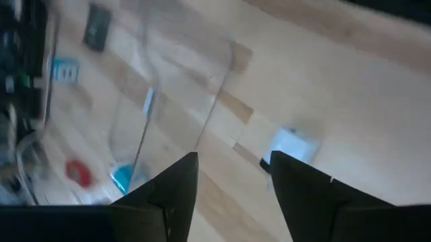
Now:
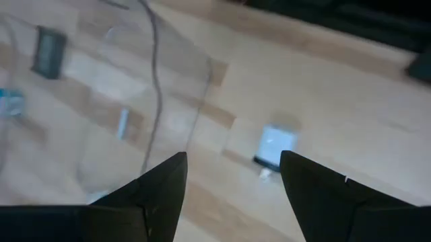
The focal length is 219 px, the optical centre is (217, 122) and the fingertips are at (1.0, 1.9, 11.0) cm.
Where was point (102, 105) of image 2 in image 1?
[134, 82]
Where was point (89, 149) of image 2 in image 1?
[121, 121]
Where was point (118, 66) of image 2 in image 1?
[151, 45]
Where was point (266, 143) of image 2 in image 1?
[278, 146]
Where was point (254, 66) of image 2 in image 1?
[282, 55]
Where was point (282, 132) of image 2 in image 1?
[297, 138]
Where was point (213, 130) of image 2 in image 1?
[229, 121]
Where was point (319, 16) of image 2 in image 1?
out of view
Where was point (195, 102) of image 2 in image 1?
[214, 88]
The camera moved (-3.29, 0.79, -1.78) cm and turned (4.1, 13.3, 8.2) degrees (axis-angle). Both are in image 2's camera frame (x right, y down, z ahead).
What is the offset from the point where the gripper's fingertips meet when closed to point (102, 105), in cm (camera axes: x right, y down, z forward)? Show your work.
Match in image 1: (134, 82)
Lens distortion: small
Without the rotation = (134, 82) rotated by (-4.1, -13.3, -8.2) degrees = (66, 111)
Parallax in x = 66 - 102 = -36 px
Pixels from centre = 66 - 217 = -151 px
Depth = (focal length * move right - pixels from centre * move ahead) / parallax = (219 * (-3.29) - (-151) * (-1.78)) / (-36) = (-720.51 - 268.78) / (-36) = -989.29 / (-36) = 27.5 cm
Right of the camera ≈ -14.6 cm
Down from the camera ≈ -2.2 cm
From the fingertips = (right, down, depth) - fingertips = (-14.6, -2.2, 27.5) - (1.0, 1.9, 11.0) = (-15.6, -4.1, 16.5) cm
Would closing now pinch that exact spot? no
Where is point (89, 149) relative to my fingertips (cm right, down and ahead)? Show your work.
Match in image 1: (121, 121)
Lens distortion: small
Without the rotation = (121, 121) rotated by (-4.1, -13.3, -8.2) degrees = (54, 158)
Parallax in x = 54 - 89 = -35 px
Pixels from centre = 54 - 217 = -163 px
Depth = (focal length * move right - pixels from centre * move ahead) / parallax = (219 * (-3.29) - (-163) * (-1.78)) / (-35) = (-720.51 - 290.14) / (-35) = -1010.65 / (-35) = 28.9 cm
Right of the camera ≈ -17.1 cm
Down from the camera ≈ 3.6 cm
From the fingertips = (right, down, depth) - fingertips = (-17.1, 3.6, 28.9) - (1.0, 1.9, 11.0) = (-18.1, 1.7, 17.9) cm
Would closing now pinch that exact spot? no
